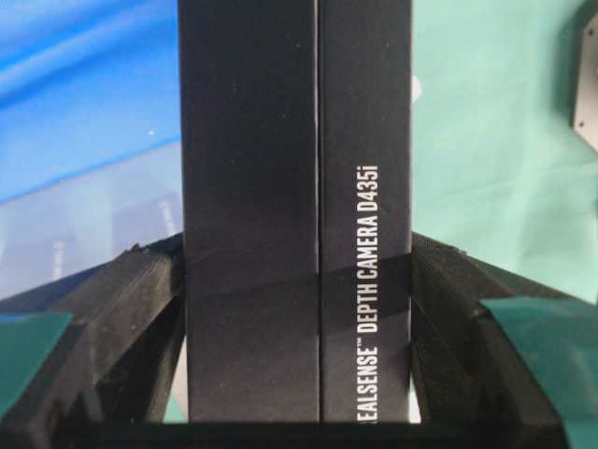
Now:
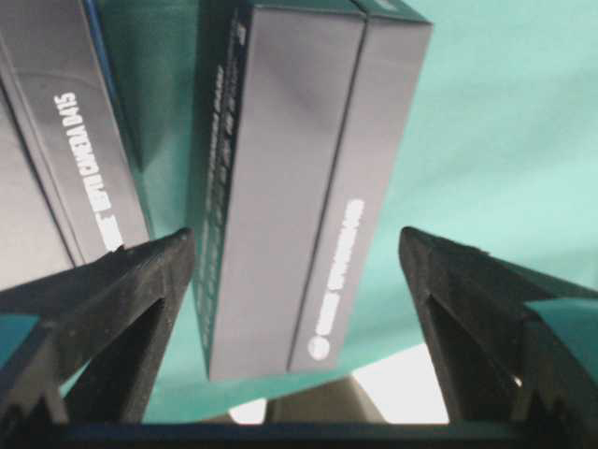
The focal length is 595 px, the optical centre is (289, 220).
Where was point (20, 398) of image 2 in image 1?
on the gripper
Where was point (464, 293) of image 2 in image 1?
on the gripper
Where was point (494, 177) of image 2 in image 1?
hidden
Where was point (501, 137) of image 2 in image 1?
hidden
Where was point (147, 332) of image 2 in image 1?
on the gripper
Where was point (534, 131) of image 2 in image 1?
hidden
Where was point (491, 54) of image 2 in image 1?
hidden
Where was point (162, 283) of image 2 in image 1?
on the gripper
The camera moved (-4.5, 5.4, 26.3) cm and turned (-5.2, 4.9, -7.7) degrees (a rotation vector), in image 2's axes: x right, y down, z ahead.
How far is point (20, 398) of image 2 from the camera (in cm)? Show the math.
Same point in image 1: it moves with the camera, so can't triangulate
Depth ≈ 8.6 cm
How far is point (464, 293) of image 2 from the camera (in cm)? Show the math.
Same point in image 1: it moves with the camera, so can't triangulate
Depth ≈ 11.4 cm
